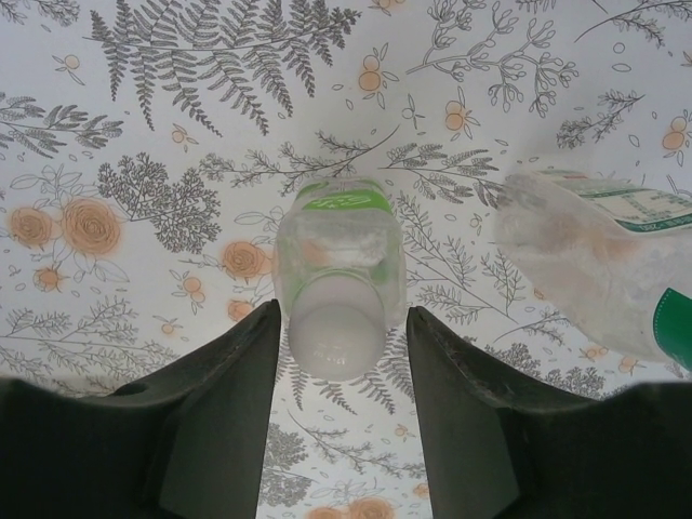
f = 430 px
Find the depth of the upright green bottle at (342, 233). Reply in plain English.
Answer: The upright green bottle at (342, 233) sits about 163mm away.
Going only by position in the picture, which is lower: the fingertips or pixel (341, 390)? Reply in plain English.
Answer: Pixel (341, 390) is lower in the picture.
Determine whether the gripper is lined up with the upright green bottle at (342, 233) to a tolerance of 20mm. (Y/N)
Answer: Y
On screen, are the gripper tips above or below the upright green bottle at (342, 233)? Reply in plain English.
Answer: In the photo, the gripper tips are below the upright green bottle at (342, 233).
